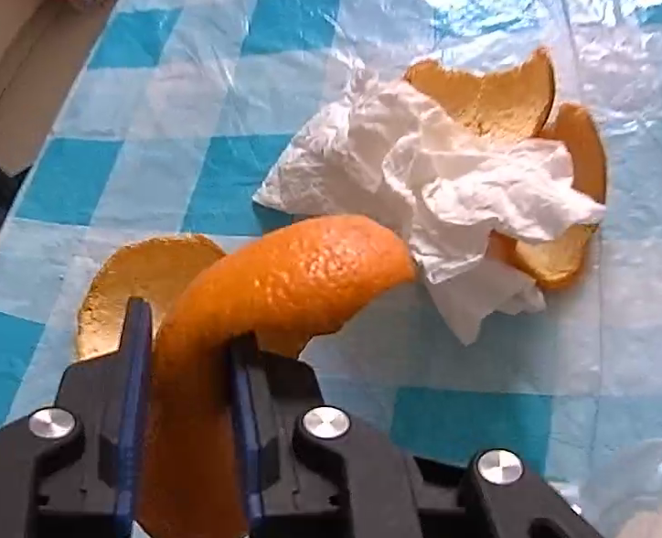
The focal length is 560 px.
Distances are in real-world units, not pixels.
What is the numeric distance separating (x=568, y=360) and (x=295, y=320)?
127 millimetres

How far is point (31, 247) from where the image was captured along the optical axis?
0.28 m

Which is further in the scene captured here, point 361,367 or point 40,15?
point 40,15

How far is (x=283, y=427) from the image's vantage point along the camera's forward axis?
8.7cm

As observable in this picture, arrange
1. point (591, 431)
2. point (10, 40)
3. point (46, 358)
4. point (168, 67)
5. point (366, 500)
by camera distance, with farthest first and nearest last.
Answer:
point (10, 40), point (168, 67), point (46, 358), point (591, 431), point (366, 500)

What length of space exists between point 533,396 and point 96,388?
0.485 ft

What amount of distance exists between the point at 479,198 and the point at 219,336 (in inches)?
3.69

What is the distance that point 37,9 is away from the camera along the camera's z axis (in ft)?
4.01

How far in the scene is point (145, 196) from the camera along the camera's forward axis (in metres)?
0.28

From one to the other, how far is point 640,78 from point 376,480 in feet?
0.76

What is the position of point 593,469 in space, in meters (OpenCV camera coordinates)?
(0.091, 0.068, 0.166)

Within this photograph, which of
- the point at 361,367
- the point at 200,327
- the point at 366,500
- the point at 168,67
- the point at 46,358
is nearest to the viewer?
the point at 366,500

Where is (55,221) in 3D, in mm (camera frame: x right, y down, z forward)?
(-151, -24, 284)

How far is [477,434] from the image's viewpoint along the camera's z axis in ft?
0.60

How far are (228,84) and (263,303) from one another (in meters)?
0.23

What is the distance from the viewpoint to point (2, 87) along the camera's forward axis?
1.17m

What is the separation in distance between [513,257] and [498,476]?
11.2 cm

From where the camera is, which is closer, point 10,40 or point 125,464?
point 125,464

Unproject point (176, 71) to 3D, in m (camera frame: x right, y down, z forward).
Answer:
(-0.091, -0.118, 0.315)

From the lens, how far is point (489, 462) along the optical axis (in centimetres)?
8.1

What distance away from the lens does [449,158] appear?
175 mm

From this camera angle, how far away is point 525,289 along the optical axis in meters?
0.18

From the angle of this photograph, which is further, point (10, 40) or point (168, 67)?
point (10, 40)
